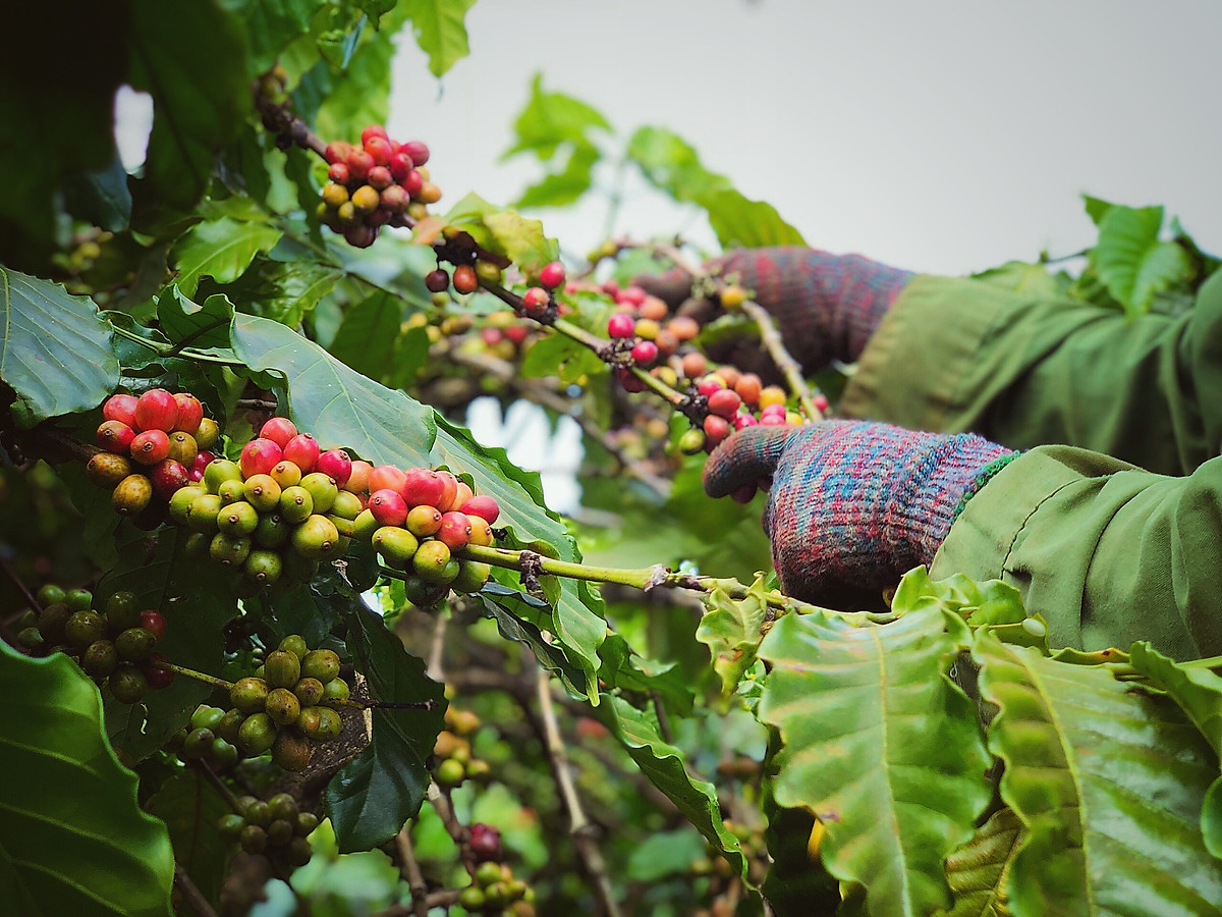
Tell me the distance between the multicolored knit glove seen at (853, 496) and the large green leaf seen at (390, 744). (in centimeters) Answer: 27.2 centimetres
Compared to 7 centimetres, is the multicolored knit glove seen at (853, 496) wider? True or false? Answer: true
Quick one: depth of the large green leaf seen at (390, 744), in centimeters? Answer: 59.2 centimetres
How much jaw opening does the coffee cherry cluster seen at (270, 507) require, in centimeters? Answer: 6.8 centimetres
Need depth of the multicolored knit glove seen at (853, 496) from the camera. (in centimeters) Answer: 68.2 centimetres
